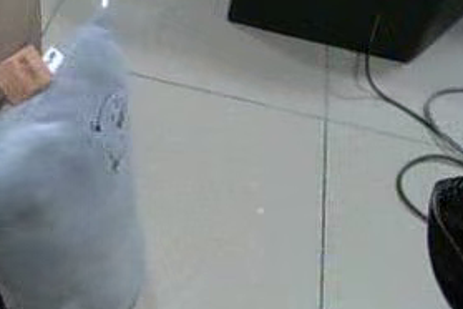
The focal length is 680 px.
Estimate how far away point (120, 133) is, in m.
0.68
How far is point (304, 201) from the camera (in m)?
1.03
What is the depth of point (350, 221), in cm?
101.5
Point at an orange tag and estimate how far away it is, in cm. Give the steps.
Pixel: (20, 77)
Edge pixels: (2, 89), (43, 61)
Span in the image = √((43 − 2)² + (89 − 61)²) = 50 px
True span ≈ 4.5 cm
Depth = focal length × true span / span in the image = 680 × 4.5 / 50 = 61.2 cm
